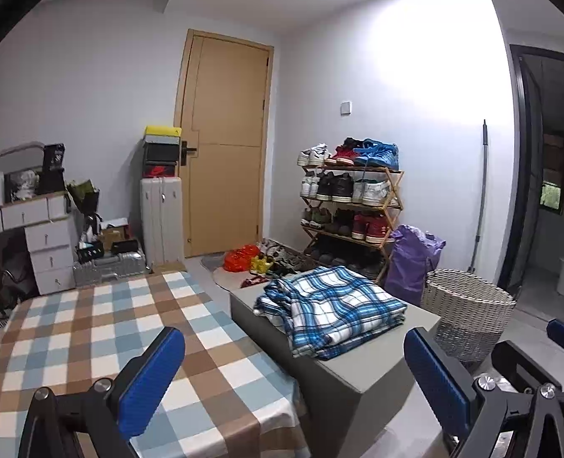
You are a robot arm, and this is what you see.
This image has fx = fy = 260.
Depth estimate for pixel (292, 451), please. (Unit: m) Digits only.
0.271

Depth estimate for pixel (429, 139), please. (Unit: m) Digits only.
1.197

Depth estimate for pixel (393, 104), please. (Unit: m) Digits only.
1.370

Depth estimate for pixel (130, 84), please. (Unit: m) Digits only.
1.683

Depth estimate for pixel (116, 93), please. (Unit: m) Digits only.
1.628

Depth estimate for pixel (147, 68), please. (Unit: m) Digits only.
1.734

